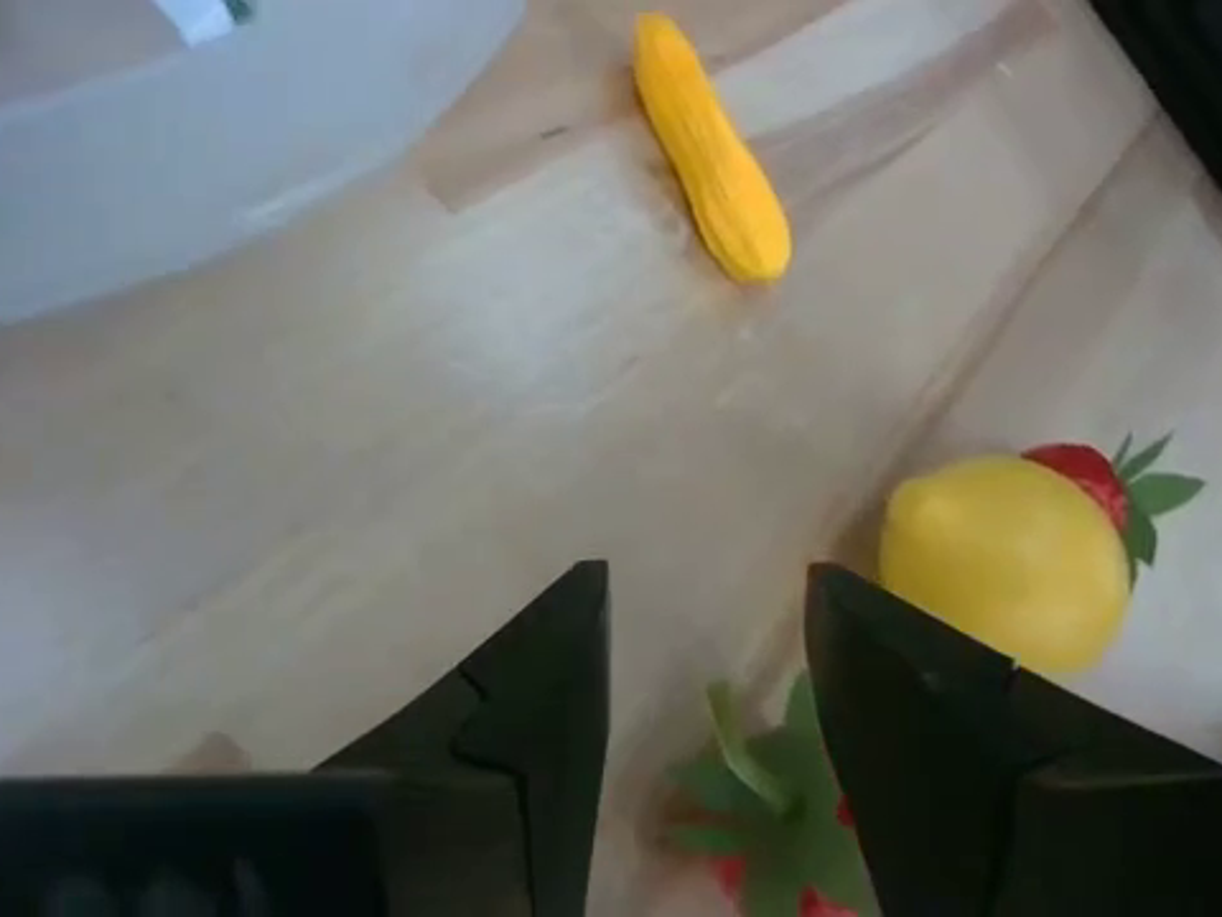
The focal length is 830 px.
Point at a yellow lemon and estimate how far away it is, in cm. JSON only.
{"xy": [1001, 546], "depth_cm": 14.8}
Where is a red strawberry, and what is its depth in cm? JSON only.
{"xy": [1075, 454], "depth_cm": 18.7}
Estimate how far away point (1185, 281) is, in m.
0.308
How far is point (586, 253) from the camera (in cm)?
16.4
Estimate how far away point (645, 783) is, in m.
0.135
